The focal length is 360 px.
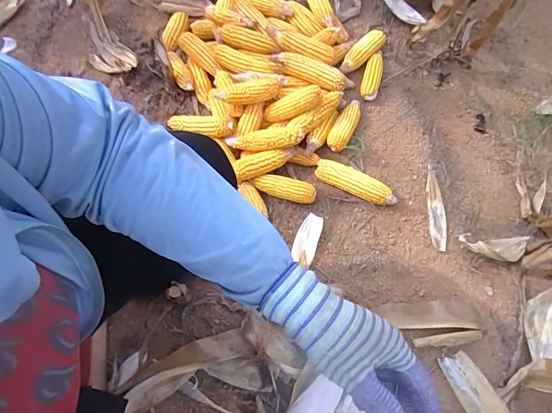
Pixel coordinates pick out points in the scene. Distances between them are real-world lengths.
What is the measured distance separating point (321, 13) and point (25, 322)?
0.957 metres

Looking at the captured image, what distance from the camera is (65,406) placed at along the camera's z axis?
280 mm

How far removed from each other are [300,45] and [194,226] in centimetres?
71.3

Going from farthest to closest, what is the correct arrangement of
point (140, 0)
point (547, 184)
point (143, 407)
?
1. point (140, 0)
2. point (547, 184)
3. point (143, 407)

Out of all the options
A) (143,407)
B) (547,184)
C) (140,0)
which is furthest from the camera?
(140,0)

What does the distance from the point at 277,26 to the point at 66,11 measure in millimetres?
549

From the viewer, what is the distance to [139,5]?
0.973m

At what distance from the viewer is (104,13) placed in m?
0.952

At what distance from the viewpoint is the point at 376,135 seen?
36.08 inches

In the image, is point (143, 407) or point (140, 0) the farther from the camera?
point (140, 0)

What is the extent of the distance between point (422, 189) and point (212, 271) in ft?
2.281

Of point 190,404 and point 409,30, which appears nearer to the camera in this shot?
point 190,404

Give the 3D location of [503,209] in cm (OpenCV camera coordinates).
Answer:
(56.7, 0.9, 90.0)

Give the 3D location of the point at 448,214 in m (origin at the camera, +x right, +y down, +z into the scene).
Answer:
(0.401, 0.019, 0.840)

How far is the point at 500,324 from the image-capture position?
2.453ft

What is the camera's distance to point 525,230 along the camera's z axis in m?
0.875

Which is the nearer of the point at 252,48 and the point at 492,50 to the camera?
the point at 252,48

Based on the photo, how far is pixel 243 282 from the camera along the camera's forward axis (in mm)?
303

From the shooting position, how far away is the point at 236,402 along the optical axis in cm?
68.6

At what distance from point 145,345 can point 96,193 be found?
1.656 feet

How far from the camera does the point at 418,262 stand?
2.658ft

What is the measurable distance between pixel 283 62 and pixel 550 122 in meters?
0.705

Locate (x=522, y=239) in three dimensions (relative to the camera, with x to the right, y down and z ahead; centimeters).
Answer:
(56.1, 7.6, 82.1)
